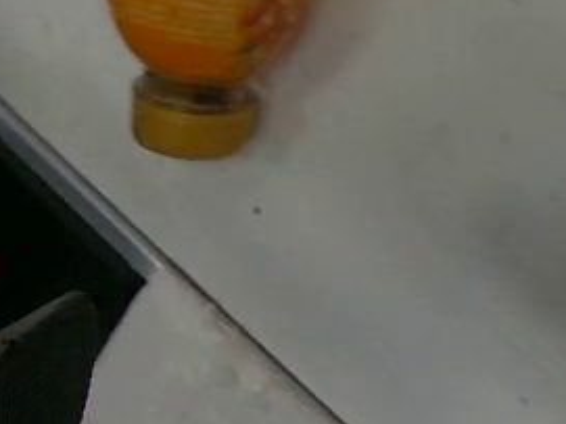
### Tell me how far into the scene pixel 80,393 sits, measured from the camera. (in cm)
14.2

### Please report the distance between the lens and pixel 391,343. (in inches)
10.9

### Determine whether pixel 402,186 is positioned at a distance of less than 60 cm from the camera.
yes

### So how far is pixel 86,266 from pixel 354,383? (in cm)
11.1

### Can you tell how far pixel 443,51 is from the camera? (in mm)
259

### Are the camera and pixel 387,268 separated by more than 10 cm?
yes

